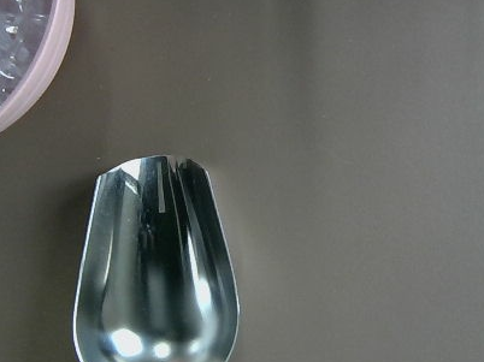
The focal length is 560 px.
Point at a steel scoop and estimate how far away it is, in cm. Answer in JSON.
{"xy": [155, 302], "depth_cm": 33.5}
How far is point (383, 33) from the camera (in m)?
0.36
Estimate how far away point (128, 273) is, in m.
0.34
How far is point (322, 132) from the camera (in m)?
0.36
